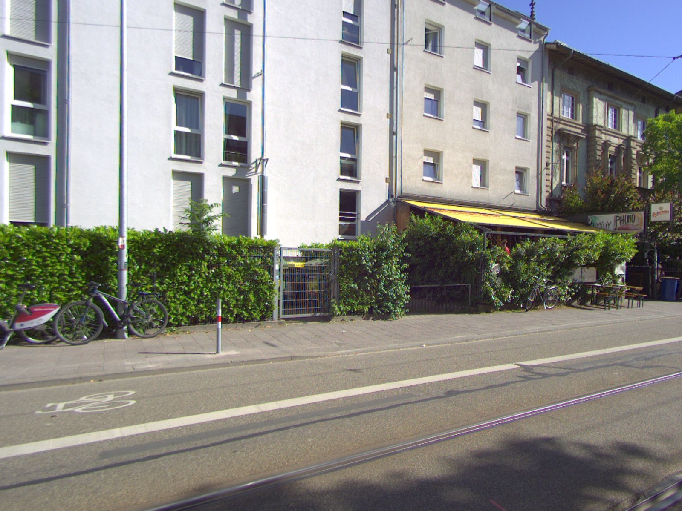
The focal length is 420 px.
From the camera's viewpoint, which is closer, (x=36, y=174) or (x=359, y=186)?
(x=36, y=174)

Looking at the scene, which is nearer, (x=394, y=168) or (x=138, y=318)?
(x=138, y=318)

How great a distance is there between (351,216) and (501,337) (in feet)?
43.0

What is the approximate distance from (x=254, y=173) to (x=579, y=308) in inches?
471

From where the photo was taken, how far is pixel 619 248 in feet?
52.4

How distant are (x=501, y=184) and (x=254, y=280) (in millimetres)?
16606

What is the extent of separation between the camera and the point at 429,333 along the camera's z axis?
9070 millimetres

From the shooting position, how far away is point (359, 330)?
30.6ft

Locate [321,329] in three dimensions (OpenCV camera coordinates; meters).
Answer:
(-0.42, 1.56, 9.21)

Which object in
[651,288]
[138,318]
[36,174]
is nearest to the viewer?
[138,318]

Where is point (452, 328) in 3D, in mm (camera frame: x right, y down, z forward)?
(2641, 1660, 9779)

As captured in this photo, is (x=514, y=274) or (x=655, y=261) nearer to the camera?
(x=514, y=274)

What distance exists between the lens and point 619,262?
16813mm

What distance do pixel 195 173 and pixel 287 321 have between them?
7321 millimetres

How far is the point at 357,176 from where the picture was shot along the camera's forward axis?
17590 millimetres

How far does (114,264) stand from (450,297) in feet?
33.1

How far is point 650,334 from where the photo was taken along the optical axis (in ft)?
28.8

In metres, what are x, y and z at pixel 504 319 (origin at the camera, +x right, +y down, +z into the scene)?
(4.43, 1.66, 11.16)

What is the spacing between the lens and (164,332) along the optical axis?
8440mm

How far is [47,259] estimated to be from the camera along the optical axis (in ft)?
25.3

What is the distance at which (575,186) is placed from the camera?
2532 centimetres

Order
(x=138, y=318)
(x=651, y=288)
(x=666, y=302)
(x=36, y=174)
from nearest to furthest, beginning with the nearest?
(x=138, y=318)
(x=36, y=174)
(x=666, y=302)
(x=651, y=288)

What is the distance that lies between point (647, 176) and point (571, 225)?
1238cm
